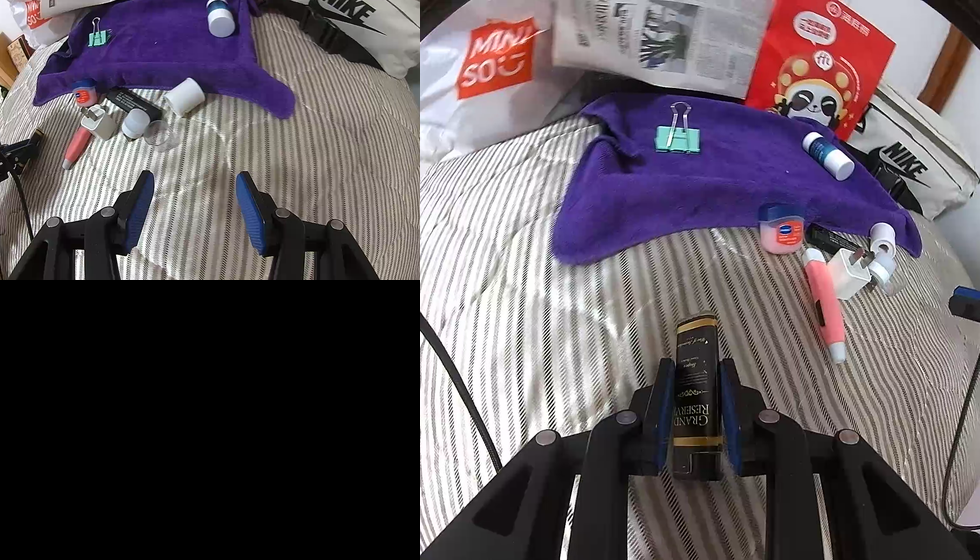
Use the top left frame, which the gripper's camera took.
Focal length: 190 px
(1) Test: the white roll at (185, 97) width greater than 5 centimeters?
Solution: no
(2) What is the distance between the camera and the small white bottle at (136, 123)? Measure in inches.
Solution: 6.9
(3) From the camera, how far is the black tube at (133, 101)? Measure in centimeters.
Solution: 20.7
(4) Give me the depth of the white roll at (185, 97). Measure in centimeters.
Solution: 18.1
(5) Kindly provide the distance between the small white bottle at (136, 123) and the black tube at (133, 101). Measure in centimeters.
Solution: 4.3
